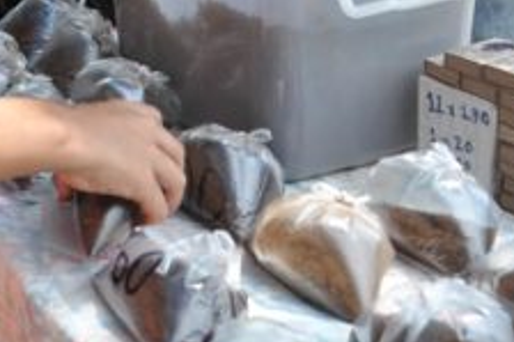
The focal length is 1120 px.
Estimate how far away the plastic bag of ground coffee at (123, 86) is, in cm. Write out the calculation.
Edge pixels: (72, 77), (180, 106)
Actual span: about 13.9 cm
Span in pixels = sqrt((180 - 72)^2 + (106 - 77)^2) = 112 px
Depth = focal length * actual span / span in pixels = 1120 * 13.9 / 112 = 139.0 cm
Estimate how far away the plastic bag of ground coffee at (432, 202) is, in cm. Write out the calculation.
Edge pixels: (380, 159), (477, 267)
Actual span: about 14.0 cm
Span in pixels = sqrt((477 - 380)^2 + (267 - 159)^2) = 145 px
Depth = focal length * actual span / span in pixels = 1120 * 14.0 / 145 = 108.1 cm
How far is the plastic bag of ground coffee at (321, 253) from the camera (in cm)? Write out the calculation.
Edge pixels: (262, 211), (383, 280)
Actual span: about 12.8 cm
Span in pixels = sqrt((383 - 262)^2 + (280 - 211)^2) = 139 px
Depth = focal length * actual span / span in pixels = 1120 * 12.8 / 139 = 103.1 cm
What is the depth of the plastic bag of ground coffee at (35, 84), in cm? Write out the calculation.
Edge pixels: (7, 89), (64, 96)
Actual span: about 7.4 cm
Span in pixels = sqrt((64 - 7)^2 + (96 - 89)^2) = 57 px
Depth = focal length * actual span / span in pixels = 1120 * 7.4 / 57 = 145.4 cm
